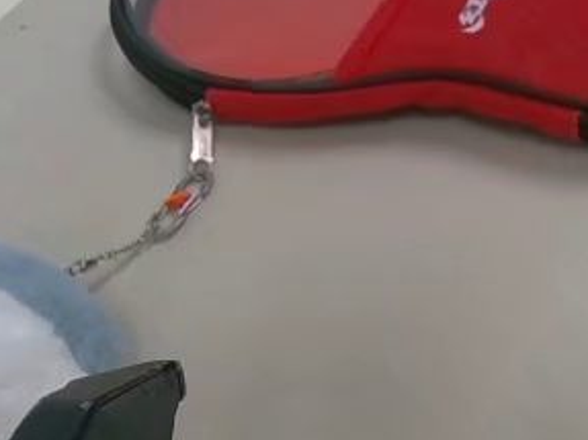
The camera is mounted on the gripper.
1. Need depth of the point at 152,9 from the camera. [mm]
346 mm
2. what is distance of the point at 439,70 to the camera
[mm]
254 mm
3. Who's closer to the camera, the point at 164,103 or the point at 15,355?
The point at 15,355
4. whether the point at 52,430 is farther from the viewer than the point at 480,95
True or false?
False
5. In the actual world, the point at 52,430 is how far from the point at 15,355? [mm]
128 mm
